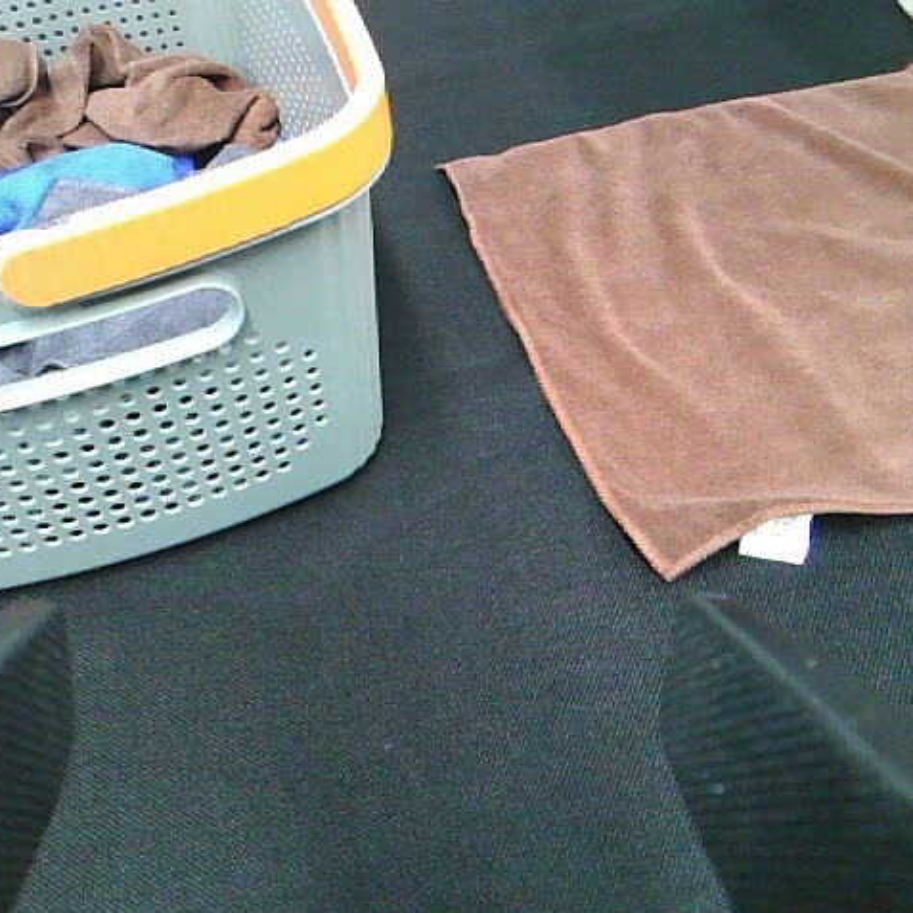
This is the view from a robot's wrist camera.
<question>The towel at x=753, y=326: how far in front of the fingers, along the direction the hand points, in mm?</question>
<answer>378 mm</answer>
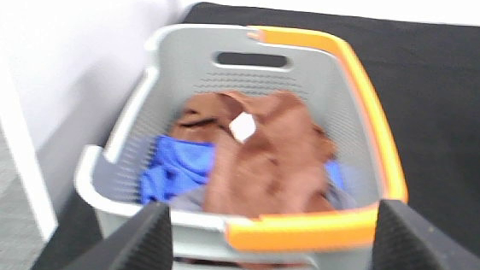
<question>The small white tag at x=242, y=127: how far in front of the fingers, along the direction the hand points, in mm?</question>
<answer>386 mm</answer>
